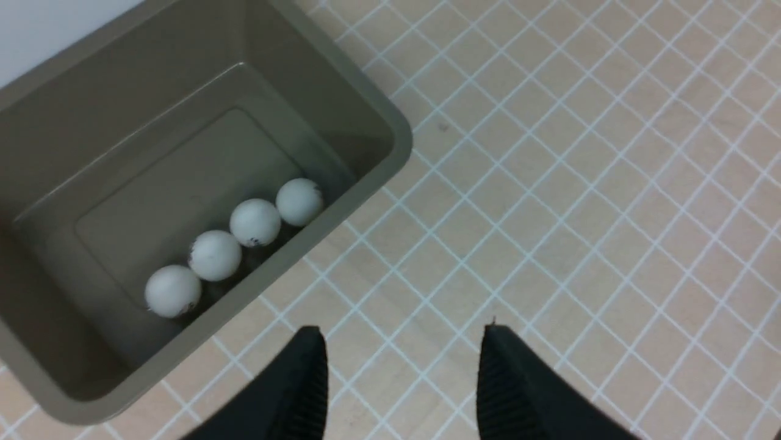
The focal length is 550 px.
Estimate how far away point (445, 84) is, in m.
0.539
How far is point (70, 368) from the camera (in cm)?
36.0
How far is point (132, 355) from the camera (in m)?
0.424
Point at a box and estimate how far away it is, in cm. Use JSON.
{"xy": [122, 91], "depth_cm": 44.0}
